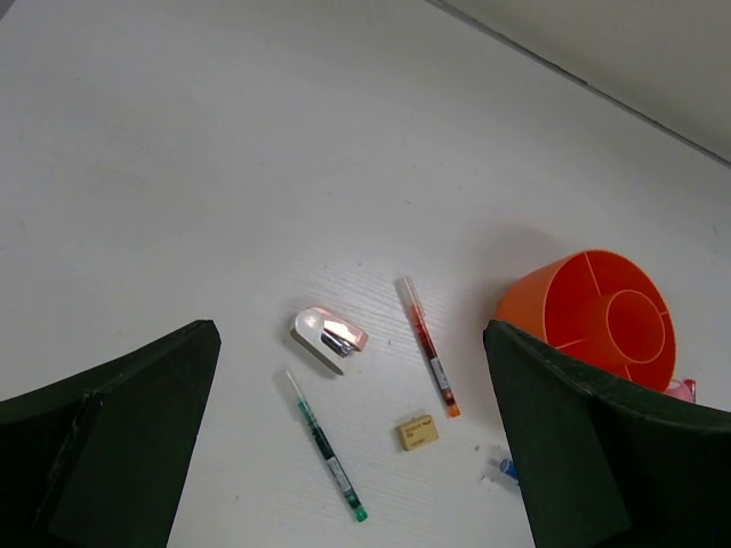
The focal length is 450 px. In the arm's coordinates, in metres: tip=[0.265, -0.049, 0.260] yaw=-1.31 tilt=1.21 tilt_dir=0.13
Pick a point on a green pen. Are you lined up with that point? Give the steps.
Green pen: at (336, 468)
Spot straight below the gripper: (270, 383)
Gap right in the picture ~ 0.057 m
Gap up in the picture ~ -0.069 m
Picture right, in the arm's axes = (cos(yaw), sin(yaw)) = (cos(-1.31), sin(-1.31)) = (0.258, -0.966)
Picture up, in the arm's axes = (-sin(yaw), cos(yaw)) = (0.966, 0.258)
Move = gap right * picture right + gap up * picture up = 0.057 * (0.258, -0.966) + (-0.069) * (0.966, 0.258) = (-0.052, -0.073) m
Goal = tip + move = (0.265, -0.049) + (-0.052, -0.073) = (0.213, -0.122) m
Length of the move = sqrt((-0.052)**2 + (-0.073)**2) = 0.090 m
Lined up (within 0.02 m)? 0.090 >= 0.02, so no
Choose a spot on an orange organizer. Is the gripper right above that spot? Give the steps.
Orange organizer: at (589, 303)
Spot straight below the gripper: (270, 383)
Gap right in the picture ~ 0.263 m
Gap up in the picture ~ 0.065 m
Picture right, in the arm's axes = (cos(yaw), sin(yaw)) = (cos(-1.31), sin(-1.31)) = (0.258, -0.966)
Picture up, in the arm's axes = (-sin(yaw), cos(yaw)) = (0.966, 0.258)
Move = gap right * picture right + gap up * picture up = 0.263 * (0.258, -0.966) + 0.065 * (0.966, 0.258) = (0.131, -0.237) m
Goal = tip + move = (0.265, -0.049) + (0.131, -0.237) = (0.396, -0.286) m
Length of the move = sqrt(0.131**2 + (-0.237)**2) = 0.271 m
Lined up (within 0.02 m)? 0.271 >= 0.02, so no
